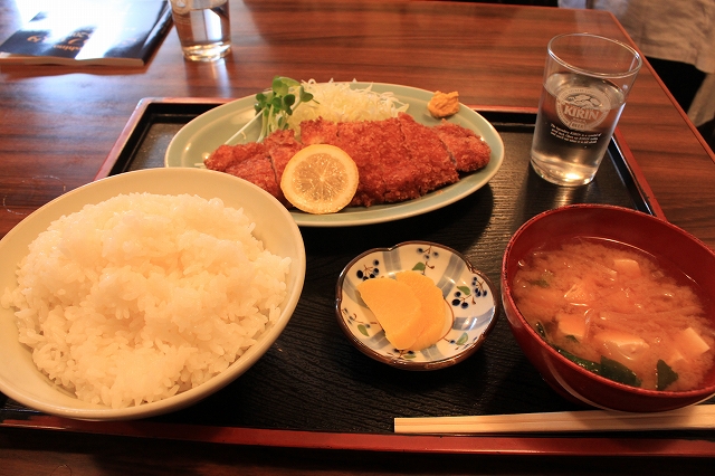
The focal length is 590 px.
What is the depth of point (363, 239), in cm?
37.8
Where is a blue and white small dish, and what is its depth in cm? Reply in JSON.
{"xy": [456, 294], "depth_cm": 33.3}
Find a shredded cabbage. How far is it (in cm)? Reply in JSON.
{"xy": [344, 104], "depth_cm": 47.4}
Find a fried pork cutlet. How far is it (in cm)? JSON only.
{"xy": [372, 151], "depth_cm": 41.5}
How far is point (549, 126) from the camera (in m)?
0.404
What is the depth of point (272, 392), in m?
0.296
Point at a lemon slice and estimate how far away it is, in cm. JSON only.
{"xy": [320, 179], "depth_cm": 38.8}
